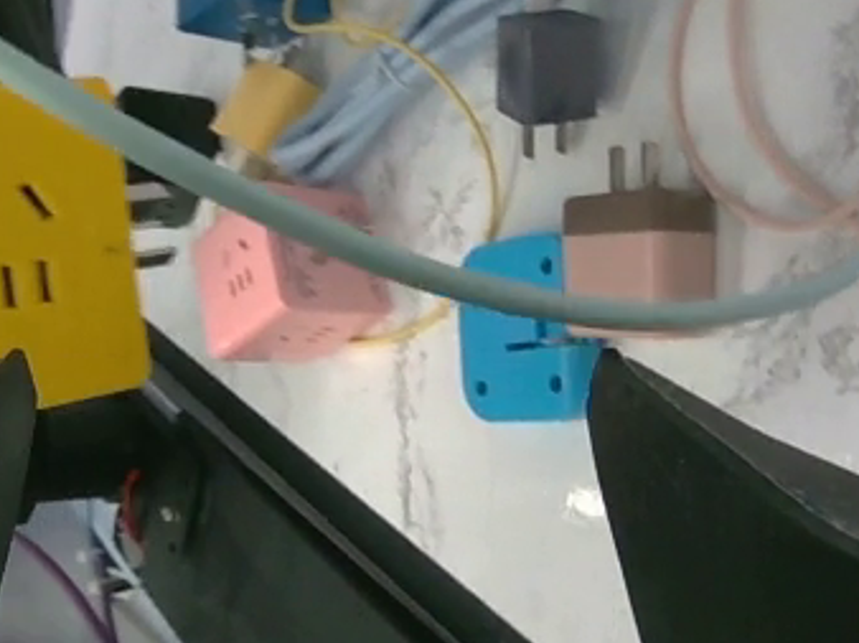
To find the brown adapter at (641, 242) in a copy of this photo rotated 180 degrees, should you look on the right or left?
left
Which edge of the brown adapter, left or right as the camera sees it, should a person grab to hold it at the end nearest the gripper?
left
